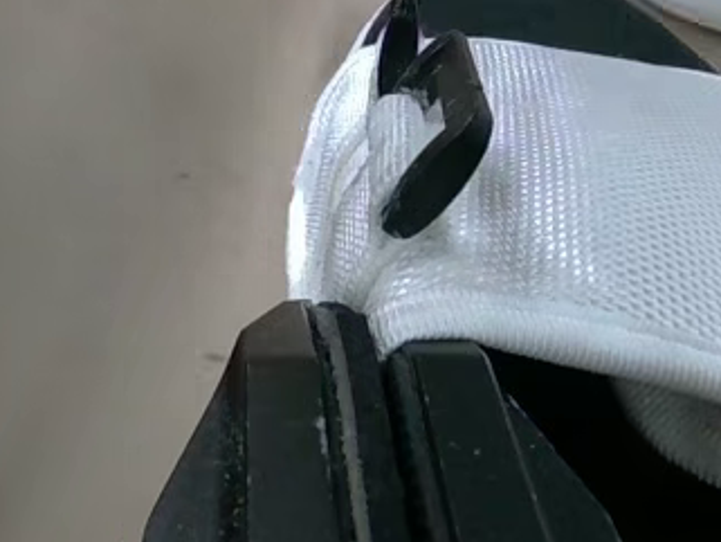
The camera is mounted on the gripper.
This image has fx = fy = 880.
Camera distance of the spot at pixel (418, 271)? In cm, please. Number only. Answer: 8.4
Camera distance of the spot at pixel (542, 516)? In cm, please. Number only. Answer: 6.3
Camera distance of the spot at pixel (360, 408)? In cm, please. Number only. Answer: 6.9
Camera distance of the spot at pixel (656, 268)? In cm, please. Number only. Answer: 9.0
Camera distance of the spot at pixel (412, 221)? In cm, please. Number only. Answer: 8.7
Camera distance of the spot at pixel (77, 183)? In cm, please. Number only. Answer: 18.1
